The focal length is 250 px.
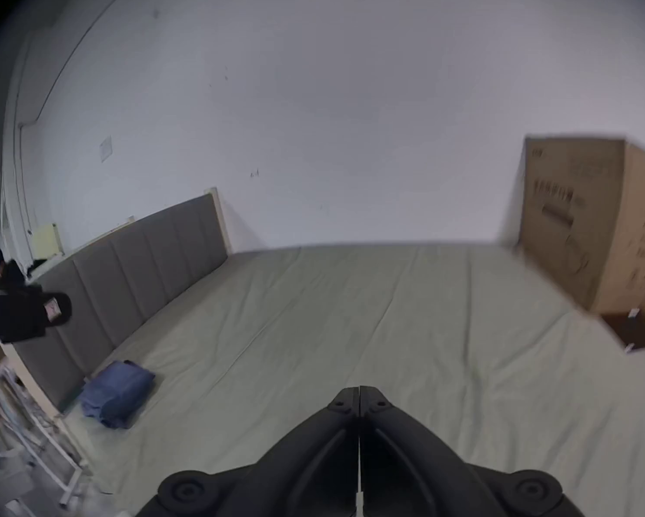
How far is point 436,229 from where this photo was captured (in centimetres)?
103.0

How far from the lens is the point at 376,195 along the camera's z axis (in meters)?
1.054

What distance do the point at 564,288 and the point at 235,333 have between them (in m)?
1.023

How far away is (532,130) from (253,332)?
132.1 cm

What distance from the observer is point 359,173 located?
103.8 centimetres

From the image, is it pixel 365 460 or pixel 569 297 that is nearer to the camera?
pixel 365 460

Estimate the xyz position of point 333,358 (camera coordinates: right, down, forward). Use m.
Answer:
(0.019, 0.208, 0.488)

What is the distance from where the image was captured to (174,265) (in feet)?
3.138

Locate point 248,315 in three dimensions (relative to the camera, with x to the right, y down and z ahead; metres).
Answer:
(-0.222, 0.162, 0.703)

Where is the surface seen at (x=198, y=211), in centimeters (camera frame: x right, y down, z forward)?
(-60.9, -23.9, 111.5)

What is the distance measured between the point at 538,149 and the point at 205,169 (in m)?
1.577

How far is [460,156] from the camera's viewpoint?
881mm

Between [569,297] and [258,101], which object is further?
[258,101]

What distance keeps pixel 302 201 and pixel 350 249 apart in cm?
32.9

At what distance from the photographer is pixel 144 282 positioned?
0.805 meters

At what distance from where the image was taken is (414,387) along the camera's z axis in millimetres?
377

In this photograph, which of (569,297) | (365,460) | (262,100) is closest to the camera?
(365,460)

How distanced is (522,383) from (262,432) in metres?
0.482

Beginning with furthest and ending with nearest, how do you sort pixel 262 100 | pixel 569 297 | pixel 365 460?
pixel 262 100 > pixel 569 297 > pixel 365 460

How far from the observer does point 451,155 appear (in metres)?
0.892

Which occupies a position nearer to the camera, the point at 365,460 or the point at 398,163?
the point at 365,460

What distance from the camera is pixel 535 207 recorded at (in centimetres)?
74.4

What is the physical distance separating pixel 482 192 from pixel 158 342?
53.15 inches
